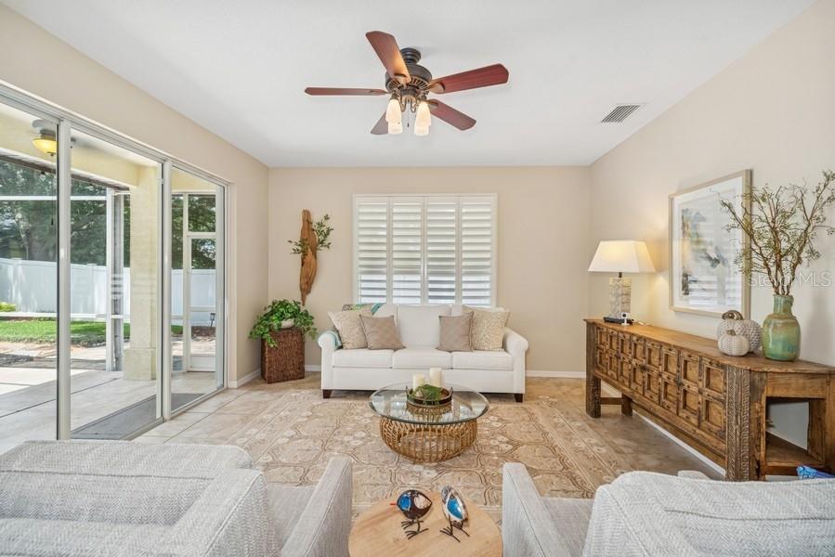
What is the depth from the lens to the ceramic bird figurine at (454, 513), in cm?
107.2
